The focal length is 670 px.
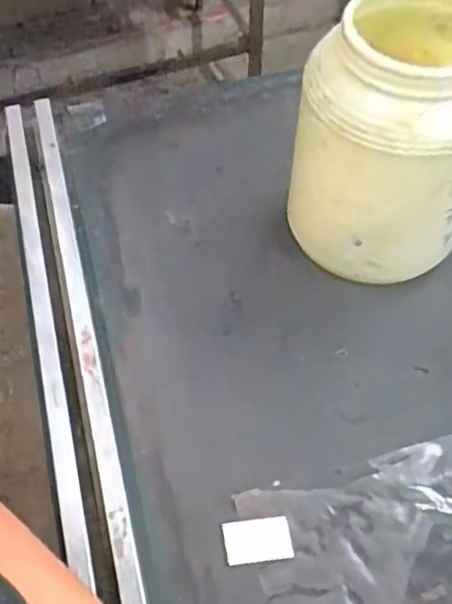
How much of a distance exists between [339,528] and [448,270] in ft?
0.901

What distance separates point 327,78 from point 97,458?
1.131 feet

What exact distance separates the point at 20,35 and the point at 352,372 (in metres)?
2.037

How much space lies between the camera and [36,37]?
229.6 cm

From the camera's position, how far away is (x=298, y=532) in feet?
1.643

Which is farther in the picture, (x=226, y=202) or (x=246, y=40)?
(x=246, y=40)

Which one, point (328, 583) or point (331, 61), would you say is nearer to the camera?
point (328, 583)

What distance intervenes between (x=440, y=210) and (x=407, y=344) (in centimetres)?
12.3

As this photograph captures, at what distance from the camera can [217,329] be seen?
60.8 cm

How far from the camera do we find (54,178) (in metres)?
0.710

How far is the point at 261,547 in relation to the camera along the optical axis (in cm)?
49.5

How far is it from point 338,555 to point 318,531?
0.022m

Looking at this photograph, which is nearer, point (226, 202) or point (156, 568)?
point (156, 568)

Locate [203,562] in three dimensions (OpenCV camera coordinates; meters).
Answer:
(-0.017, 0.197, 0.490)

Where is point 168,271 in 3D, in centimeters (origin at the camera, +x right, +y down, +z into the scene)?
(-5.6, -2.8, 64.6)

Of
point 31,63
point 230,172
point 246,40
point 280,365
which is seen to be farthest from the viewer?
point 31,63

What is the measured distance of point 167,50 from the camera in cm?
237.8

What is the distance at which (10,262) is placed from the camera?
5.698 feet

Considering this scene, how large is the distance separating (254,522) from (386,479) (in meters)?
0.113

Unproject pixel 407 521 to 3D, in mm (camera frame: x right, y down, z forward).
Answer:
(139, 169, 509)

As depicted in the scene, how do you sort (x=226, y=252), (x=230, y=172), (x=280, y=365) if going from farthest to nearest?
(x=230, y=172) > (x=226, y=252) > (x=280, y=365)

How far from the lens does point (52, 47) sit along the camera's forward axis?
90.79 inches

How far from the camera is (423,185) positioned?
52.6 centimetres
